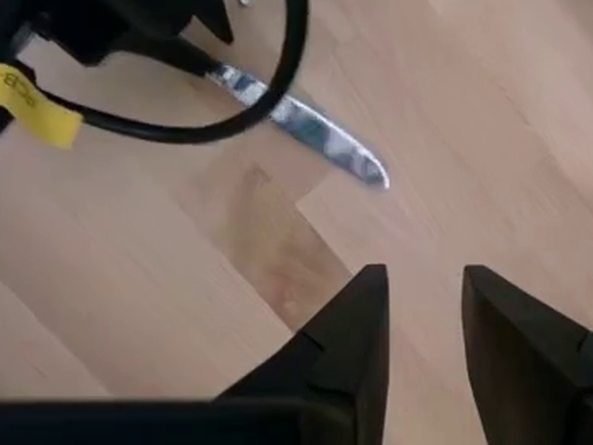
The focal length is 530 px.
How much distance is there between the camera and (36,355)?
1.000 feet

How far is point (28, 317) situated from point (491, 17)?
31.4 centimetres

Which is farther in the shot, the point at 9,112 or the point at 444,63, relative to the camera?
the point at 444,63

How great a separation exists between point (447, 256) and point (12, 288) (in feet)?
0.785

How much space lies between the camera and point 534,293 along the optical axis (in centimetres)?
32.0

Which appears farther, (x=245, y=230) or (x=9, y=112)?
(x=245, y=230)

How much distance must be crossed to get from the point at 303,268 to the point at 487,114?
14.6cm

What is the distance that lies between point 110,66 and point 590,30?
29.0cm

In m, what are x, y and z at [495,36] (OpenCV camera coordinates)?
(0.122, -0.115, 0.313)

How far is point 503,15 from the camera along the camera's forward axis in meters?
0.312

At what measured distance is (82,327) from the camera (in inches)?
12.04

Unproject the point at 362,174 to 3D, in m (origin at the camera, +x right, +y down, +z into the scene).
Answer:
(0.039, -0.028, 0.311)

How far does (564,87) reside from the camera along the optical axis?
31.6 cm

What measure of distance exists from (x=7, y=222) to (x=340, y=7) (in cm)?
21.5

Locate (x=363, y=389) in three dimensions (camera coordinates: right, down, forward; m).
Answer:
(0.008, 0.020, 0.066)

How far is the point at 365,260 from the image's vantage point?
1.027 ft

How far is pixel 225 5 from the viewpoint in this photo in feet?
0.998

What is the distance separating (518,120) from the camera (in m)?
0.315

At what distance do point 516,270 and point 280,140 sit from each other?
16.5 cm

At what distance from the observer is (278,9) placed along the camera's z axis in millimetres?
305

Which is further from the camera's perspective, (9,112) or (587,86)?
(587,86)
